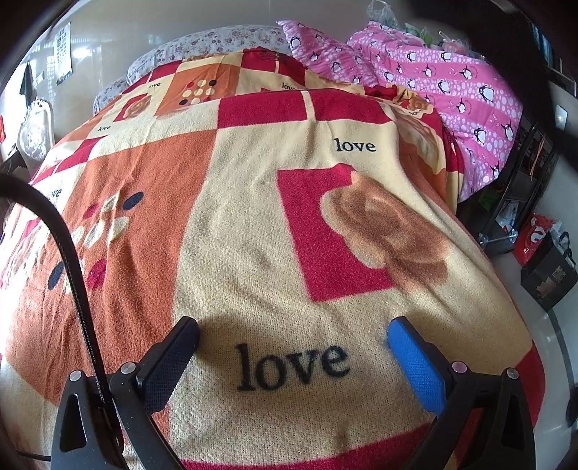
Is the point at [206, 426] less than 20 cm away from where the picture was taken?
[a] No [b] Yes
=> b
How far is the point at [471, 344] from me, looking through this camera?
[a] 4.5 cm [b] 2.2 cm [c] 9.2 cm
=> c
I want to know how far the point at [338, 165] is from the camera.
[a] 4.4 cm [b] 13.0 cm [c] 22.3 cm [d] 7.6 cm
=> c
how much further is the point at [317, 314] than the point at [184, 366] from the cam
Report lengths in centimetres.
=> 3.0 cm
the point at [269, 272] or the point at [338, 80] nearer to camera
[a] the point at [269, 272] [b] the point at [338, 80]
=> a
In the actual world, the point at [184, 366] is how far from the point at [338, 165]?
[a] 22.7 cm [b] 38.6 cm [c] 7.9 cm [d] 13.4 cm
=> a
